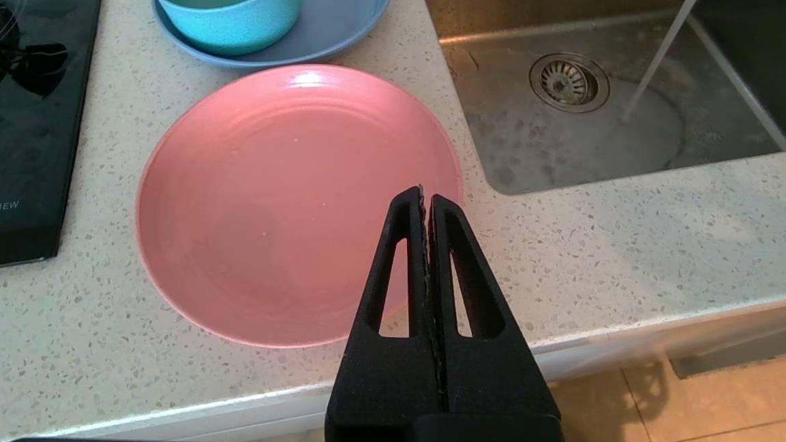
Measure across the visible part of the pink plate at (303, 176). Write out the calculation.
Real size: about 20.5 cm
Endpoints: (187, 317), (384, 80)
Size in pixels = sqrt((384 - 187)^2 + (317 - 80)^2) = 308 px
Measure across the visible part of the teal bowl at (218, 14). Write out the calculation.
Real size: about 9.9 cm
Endpoints: (167, 14), (298, 14)
Size in pixels = 298 - 167 = 131 px
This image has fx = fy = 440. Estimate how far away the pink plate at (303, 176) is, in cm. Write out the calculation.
Depth = focal length * real size / size in pixels = 440 * 20.5 / 308 = 29.3 cm
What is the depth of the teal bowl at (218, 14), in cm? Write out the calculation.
Depth = focal length * real size / size in pixels = 440 * 9.9 / 131 = 33.3 cm
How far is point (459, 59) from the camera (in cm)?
67.7
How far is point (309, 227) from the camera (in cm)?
29.5
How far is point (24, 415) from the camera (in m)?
0.246
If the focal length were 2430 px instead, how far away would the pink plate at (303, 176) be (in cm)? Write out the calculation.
Depth = focal length * real size / size in pixels = 2430 * 20.5 / 308 = 161.7 cm
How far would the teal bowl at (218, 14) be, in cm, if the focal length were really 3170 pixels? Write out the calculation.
Depth = focal length * real size / size in pixels = 3170 * 9.9 / 131 = 239.6 cm
